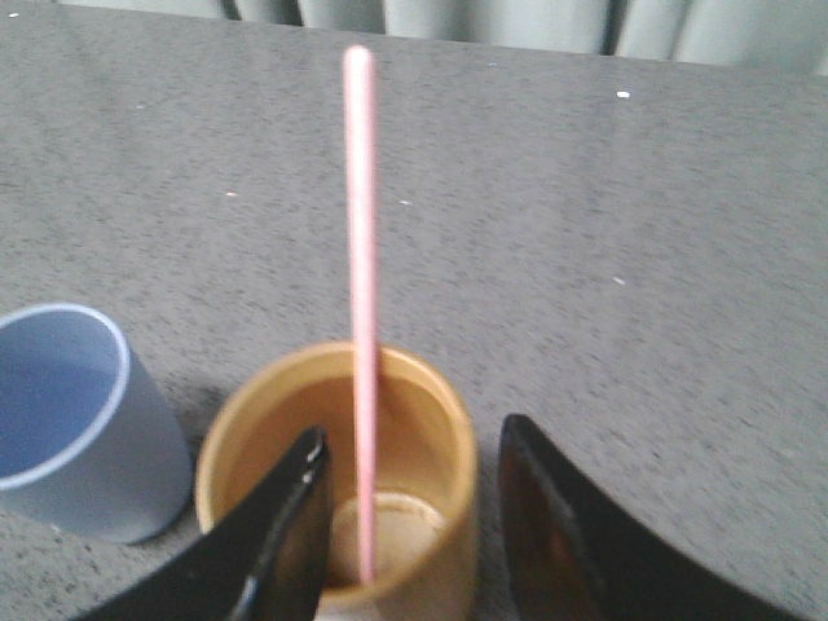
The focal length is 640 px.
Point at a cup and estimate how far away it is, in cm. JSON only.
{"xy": [96, 465], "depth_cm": 23.6}
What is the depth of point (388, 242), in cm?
41.5
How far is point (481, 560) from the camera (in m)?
0.291
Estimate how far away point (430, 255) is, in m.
0.406
